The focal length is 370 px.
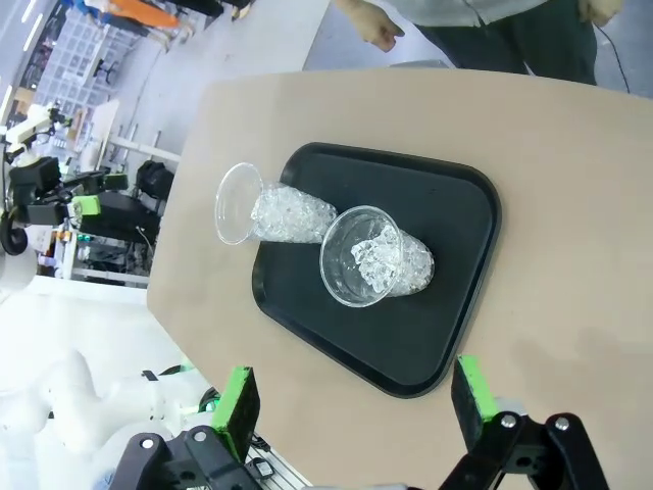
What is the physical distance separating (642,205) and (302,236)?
378mm

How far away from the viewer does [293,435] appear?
1.620 ft

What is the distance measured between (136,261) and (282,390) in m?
2.938

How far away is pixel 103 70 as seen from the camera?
523.5cm

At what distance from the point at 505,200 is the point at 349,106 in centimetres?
27.0

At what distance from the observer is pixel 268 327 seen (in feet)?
1.810

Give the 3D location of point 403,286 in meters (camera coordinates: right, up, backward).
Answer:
(0.073, -0.028, -0.342)

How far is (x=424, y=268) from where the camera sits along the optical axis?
364mm

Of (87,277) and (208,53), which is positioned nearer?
(87,277)

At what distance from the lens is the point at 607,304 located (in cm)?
26.6

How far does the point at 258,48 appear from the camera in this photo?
233.2cm

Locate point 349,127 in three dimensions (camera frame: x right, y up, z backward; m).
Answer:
(0.032, 0.183, -0.495)

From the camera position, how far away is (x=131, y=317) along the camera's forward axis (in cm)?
166.4

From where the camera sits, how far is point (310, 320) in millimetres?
496

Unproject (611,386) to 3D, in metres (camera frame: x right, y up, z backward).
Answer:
(0.265, -0.121, -0.251)

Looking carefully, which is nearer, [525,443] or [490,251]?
[525,443]

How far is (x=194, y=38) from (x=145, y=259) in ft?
7.884

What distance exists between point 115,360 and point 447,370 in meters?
1.829

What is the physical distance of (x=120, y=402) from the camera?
65.2 cm

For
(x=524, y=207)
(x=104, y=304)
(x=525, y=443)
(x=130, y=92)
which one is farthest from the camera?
(x=130, y=92)

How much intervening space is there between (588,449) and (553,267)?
11.07 inches

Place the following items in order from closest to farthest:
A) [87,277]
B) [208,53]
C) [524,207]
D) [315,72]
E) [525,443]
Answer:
[525,443]
[524,207]
[315,72]
[87,277]
[208,53]

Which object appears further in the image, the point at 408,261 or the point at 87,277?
the point at 87,277
